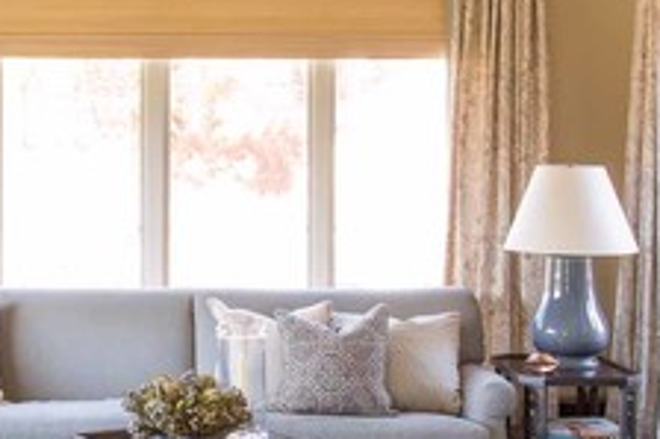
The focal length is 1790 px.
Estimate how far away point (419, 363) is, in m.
6.65
